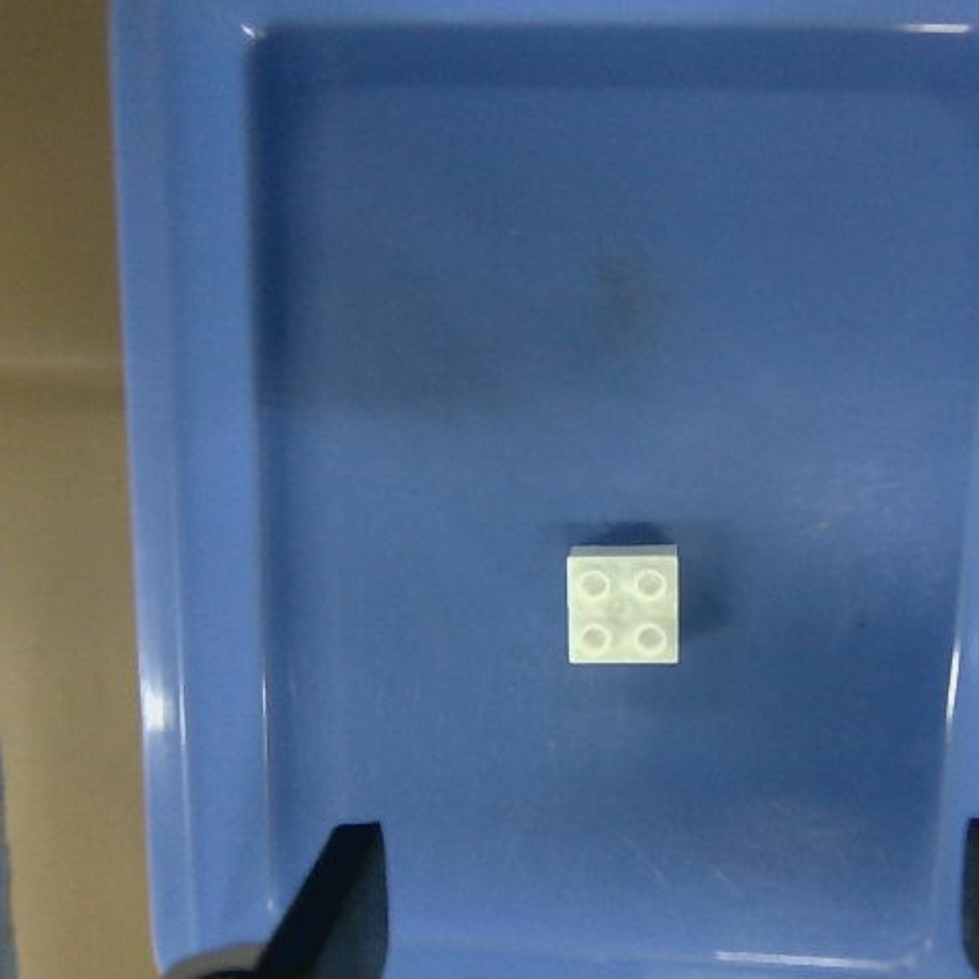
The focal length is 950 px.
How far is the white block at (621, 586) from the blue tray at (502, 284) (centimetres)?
9.5 cm

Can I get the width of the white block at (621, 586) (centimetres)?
3.1 cm

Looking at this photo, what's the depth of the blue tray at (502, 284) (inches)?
10.9 in

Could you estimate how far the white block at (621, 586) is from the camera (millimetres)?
265 mm

